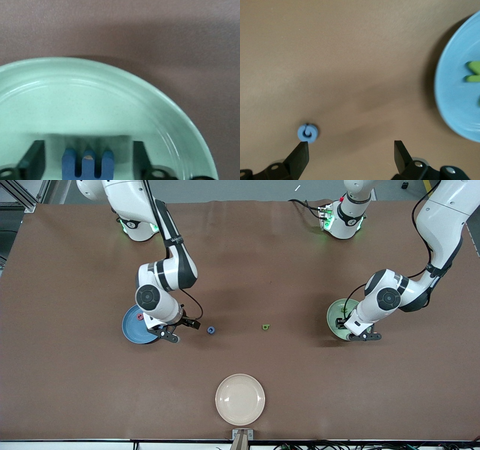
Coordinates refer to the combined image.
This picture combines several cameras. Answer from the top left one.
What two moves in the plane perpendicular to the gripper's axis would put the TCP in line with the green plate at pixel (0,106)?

Left: 6.1 centimeters, up: 3.9 centimeters

